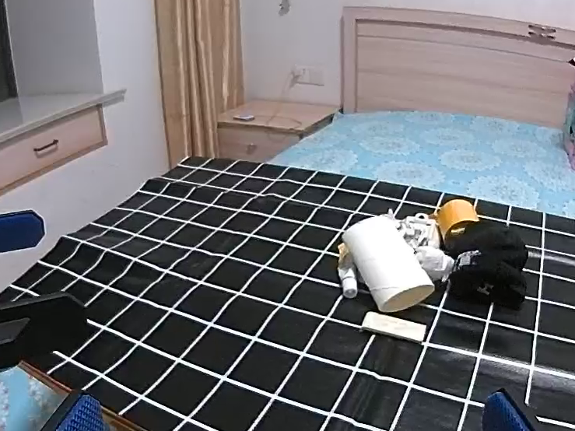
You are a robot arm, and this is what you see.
the white tube @ (399, 284) aperture needed (mm) ... 55
the white tube @ (399, 284) observed depth (mm) ... 430
